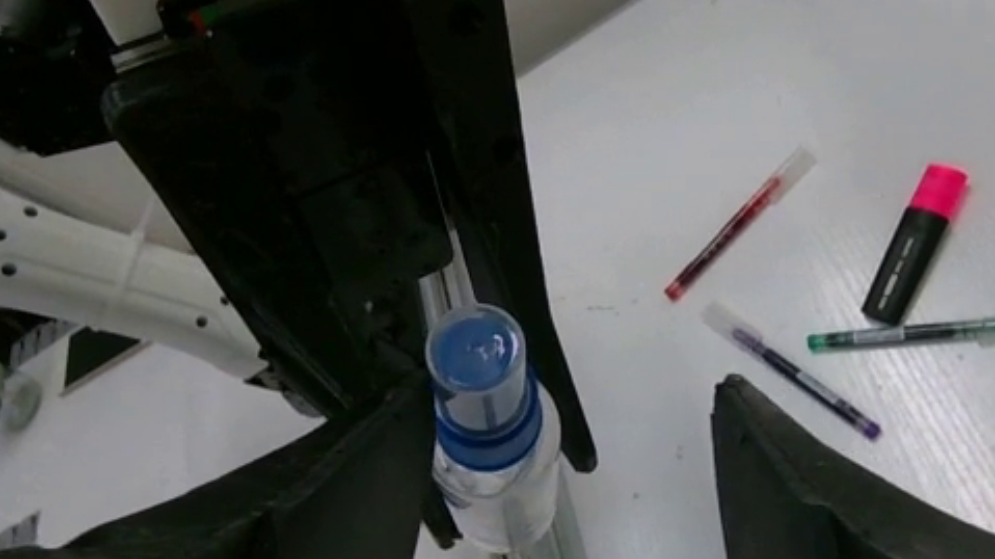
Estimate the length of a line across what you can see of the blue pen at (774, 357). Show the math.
True size ≈ 14.0 cm
Edge pixels: (707, 310), (880, 431)
Apparent size = √((880 − 707)² + (431 − 310)²) = 211 px
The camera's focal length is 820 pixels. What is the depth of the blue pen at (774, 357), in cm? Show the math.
Depth = focal length × true size / apparent size = 820 × 14.0 / 211 = 54.4 cm
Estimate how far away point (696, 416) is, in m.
0.533
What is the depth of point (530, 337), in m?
0.199
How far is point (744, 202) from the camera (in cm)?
58.2
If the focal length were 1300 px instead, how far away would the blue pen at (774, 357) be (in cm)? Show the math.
Depth = focal length × true size / apparent size = 1300 × 14.0 / 211 = 86.3 cm
